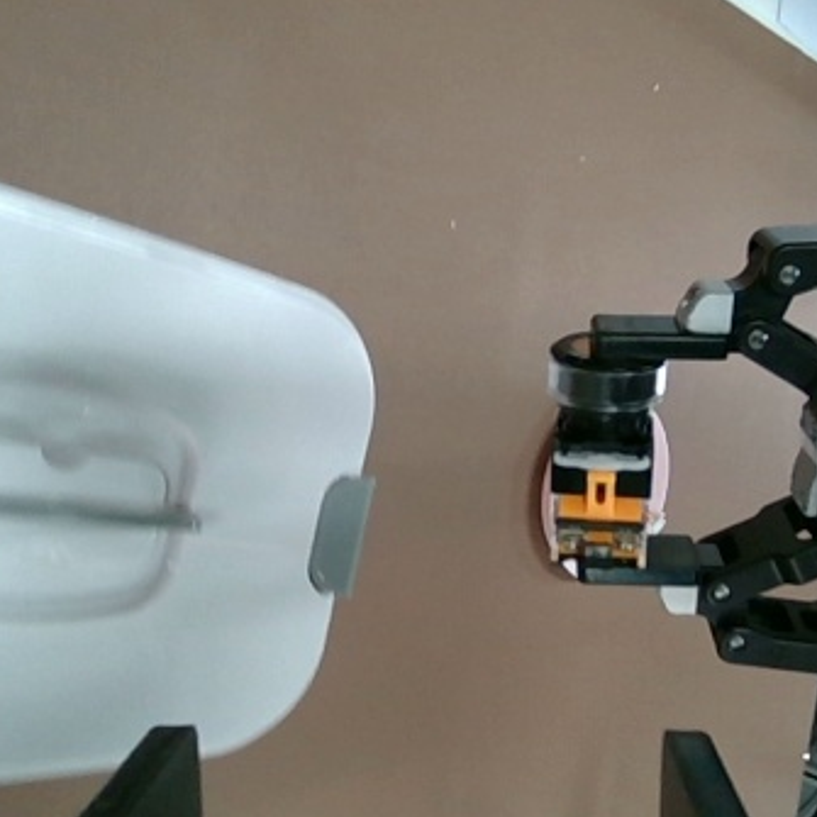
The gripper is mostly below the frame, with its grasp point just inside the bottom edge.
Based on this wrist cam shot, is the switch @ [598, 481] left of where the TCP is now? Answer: no
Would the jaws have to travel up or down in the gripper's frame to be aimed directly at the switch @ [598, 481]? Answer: up
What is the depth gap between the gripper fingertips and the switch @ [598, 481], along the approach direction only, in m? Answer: 0.117
